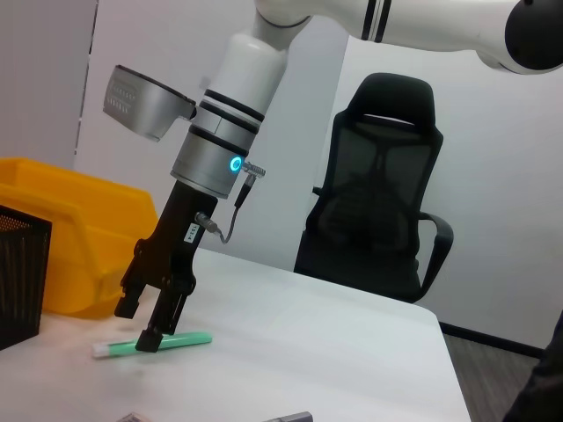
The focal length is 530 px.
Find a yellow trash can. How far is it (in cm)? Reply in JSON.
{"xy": [98, 215], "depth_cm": 65.2}
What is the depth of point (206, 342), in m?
0.558
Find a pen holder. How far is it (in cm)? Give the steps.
Pixel: (24, 233)
Endpoints: (25, 214), (25, 339)
Size in the image = 339 − 214 = 125 px
Real size ≈ 11.3 cm
Depth = focal length × real size ÷ size in the image = 530 × 11.3 ÷ 125 = 47.9 cm
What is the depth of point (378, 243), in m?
2.326
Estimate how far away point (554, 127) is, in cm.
256.5
